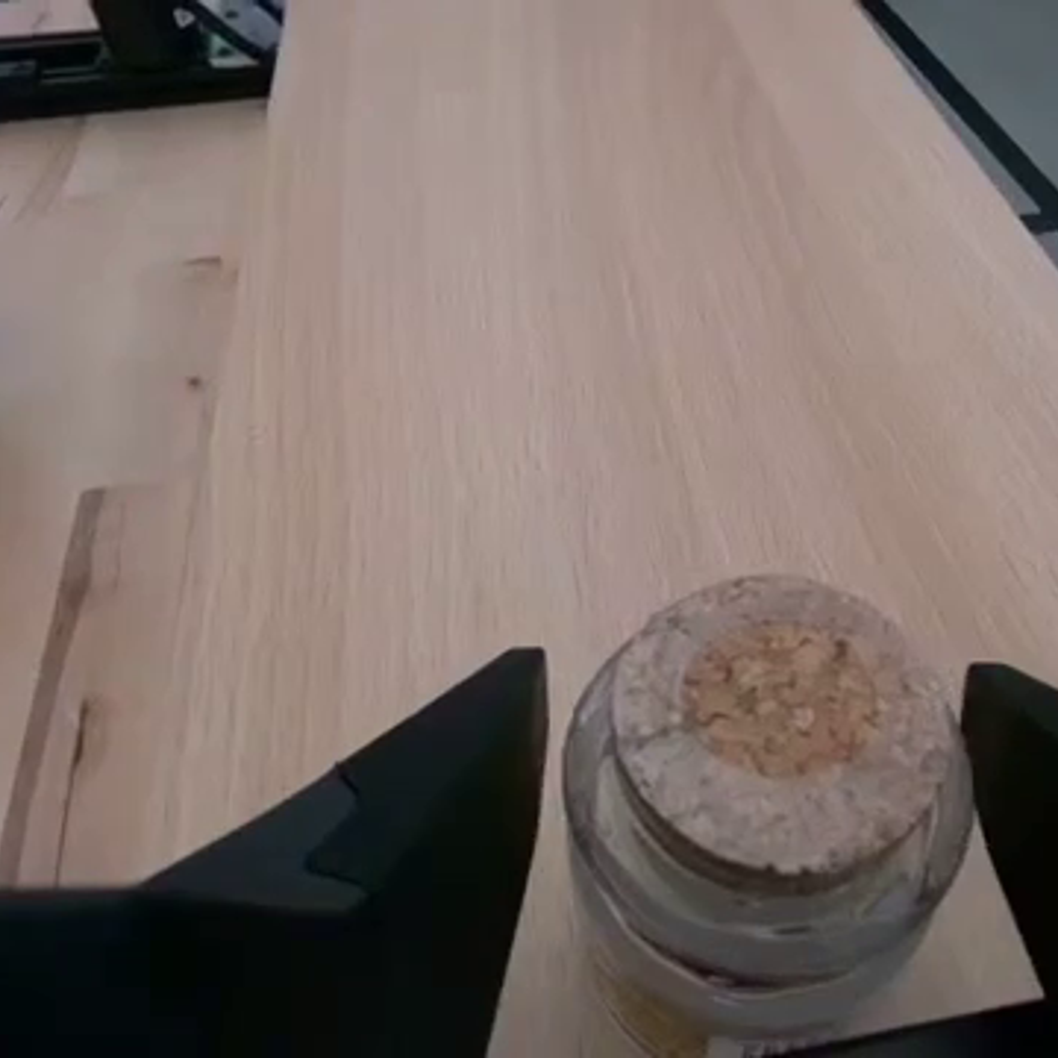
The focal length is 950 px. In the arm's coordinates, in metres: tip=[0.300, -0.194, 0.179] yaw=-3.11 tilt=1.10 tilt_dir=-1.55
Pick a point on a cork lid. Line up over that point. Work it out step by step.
Cork lid: at (753, 771)
Going straight down, the gripper lands at: (762, 697)
Error right in the image ≈ -0.003 m
Error up in the image ≈ -0.017 m
Image right, in the arm's axes = (cos(yaw), sin(yaw)) = (cos(-3.11), sin(-3.11)) = (-1.000, -0.032)
Image up, in the arm's axes = (-sin(yaw), cos(yaw)) = (0.032, -1.000)
Move = error right * image right + error up * image up = -0.003 * (-1.000, -0.032) + (-0.017) * (0.032, -1.000) = (0.002, 0.017) m
Target = tip + move = (0.300, -0.194) + (0.002, 0.017) = (0.302, -0.177) m
Distance to move = sqrt(0.002^2 + 0.017^2) = 0.017 m
Lined up to begin with (within 0.02 m)? 0.017 < 0.02, so yes
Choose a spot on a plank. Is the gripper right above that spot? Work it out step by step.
Plank: at (580, 265)
Going straight down, the gripper lands at: (762, 697)
Error right in the image ≈ -0.031 m
Error up in the image ≈ 0.145 m
Image right, in the arm's axes = (cos(yaw), sin(yaw)) = (cos(-3.11), sin(-3.11)) = (-1.000, -0.032)
Image up, in the arm's axes = (-sin(yaw), cos(yaw)) = (0.032, -1.000)
Move = error right * image right + error up * image up = -0.031 * (-1.000, -0.032) + 0.145 * (0.032, -1.000) = (0.036, -0.144) m
Target = tip + move = (0.300, -0.194) + (0.036, -0.144) = (0.336, -0.338) m
Distance to move = sqrt(0.036^2 + (-0.144)^2) = 0.148 m
Lined up (within 0.02 m)? 0.148 >= 0.02, so no
